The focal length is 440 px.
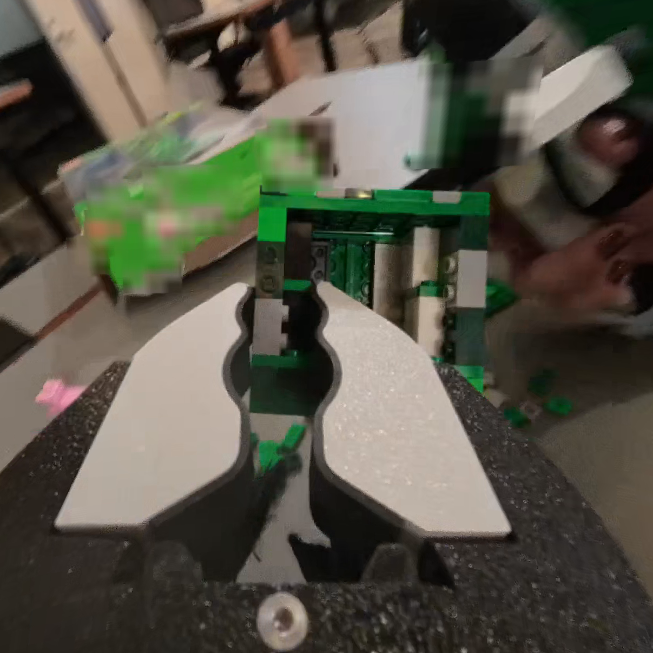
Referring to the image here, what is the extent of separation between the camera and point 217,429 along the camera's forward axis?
7.7 centimetres

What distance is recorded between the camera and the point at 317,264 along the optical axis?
141 millimetres

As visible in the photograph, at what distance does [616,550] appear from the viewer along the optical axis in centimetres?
6.7

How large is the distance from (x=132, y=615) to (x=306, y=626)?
0.020 m

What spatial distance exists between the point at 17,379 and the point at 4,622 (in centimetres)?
38.2

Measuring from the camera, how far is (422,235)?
0.444ft

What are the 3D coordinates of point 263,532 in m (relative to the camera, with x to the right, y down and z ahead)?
(-0.033, 0.100, 0.213)

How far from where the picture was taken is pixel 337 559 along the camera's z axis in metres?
0.198

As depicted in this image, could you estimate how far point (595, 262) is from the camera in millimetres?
207

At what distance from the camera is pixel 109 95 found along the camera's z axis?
11.857ft

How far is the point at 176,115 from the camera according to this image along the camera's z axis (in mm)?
567

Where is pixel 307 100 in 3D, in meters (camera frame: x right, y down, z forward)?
(-0.039, -0.378, 0.722)

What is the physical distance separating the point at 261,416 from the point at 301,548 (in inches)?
3.25

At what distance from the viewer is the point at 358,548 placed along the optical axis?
0.242 ft

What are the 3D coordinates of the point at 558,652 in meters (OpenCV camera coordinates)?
(0.026, 0.038, 0.055)
